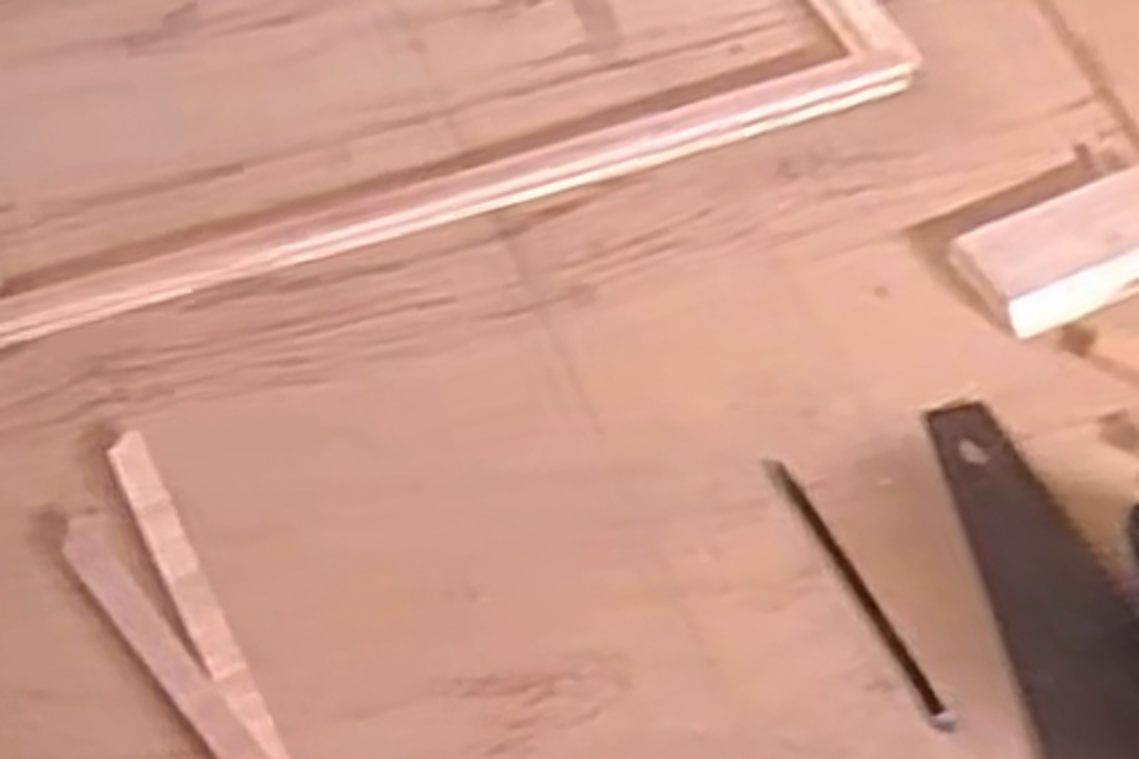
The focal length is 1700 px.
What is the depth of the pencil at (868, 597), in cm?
91.0
